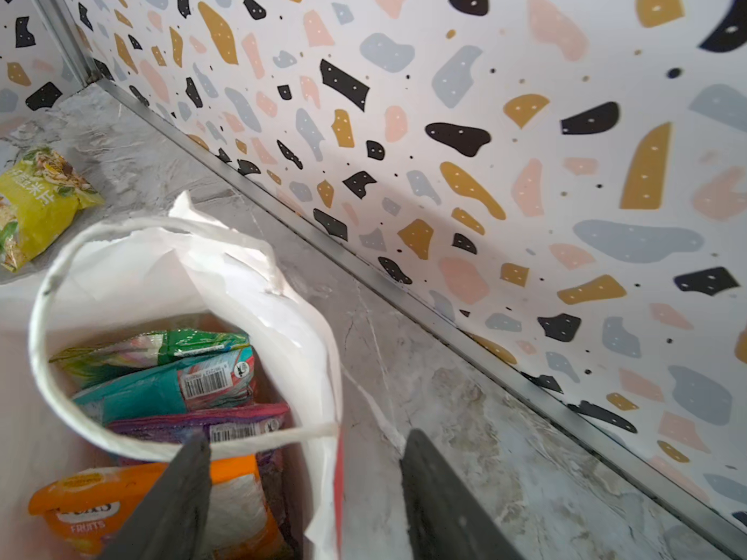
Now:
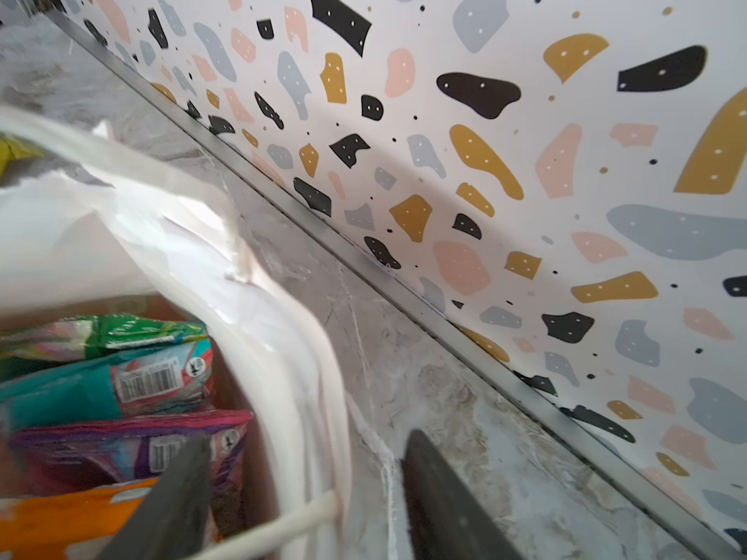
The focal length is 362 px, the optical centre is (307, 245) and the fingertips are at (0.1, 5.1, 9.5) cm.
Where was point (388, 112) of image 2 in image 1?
[389, 153]
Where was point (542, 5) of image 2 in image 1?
[496, 74]
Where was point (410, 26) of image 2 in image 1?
[400, 89]
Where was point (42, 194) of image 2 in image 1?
[143, 240]
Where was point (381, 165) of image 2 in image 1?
[387, 196]
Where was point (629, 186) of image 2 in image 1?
[585, 206]
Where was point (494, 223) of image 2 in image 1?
[486, 240]
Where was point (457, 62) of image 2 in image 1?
[439, 115]
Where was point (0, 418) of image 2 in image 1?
[95, 413]
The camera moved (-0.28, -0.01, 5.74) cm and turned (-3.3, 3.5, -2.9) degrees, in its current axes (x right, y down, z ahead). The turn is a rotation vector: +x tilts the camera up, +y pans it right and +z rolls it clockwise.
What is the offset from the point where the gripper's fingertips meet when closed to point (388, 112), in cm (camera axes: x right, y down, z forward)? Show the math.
Match in image 1: (389, 153)
Lens distortion: small, but non-square pixels can throw off triangulation
Estimated depth ≈ 28.3 cm
Right of the camera ≈ 6.3 cm
Down from the camera ≈ -9.7 cm
Offset = (right, down, depth) - fingertips = (6.3, -9.7, 28.3) - (0.1, 5.1, 9.5) = (6.2, -14.8, 18.8) cm
Between the fingers? no
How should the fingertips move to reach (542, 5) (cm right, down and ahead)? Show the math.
Match in image 1: (496, 74)
Lens distortion: small
Without the rotation = (496, 74) rotated by (3.3, -3.5, 2.9) degrees = (482, 63)
Parallax in x = 482 - 542 = -60 px
Pixels from centre = 482 - 307 = 175 px
Depth = (focal length * move right - pixels from centre * move ahead) / parallax = (362 * (-0.28) - 175 * 5.74) / (-60) = (-101.36 - 1004.5) / (-60) = -1105.86 / (-60) = 18.4 cm
Right of the camera ≈ 12.0 cm
Down from the camera ≈ -11.5 cm
Offset = (right, down, depth) - fingertips = (12.0, -11.5, 18.4) - (0.1, 5.1, 9.5) = (11.9, -16.6, 8.9) cm
Between the fingers? no
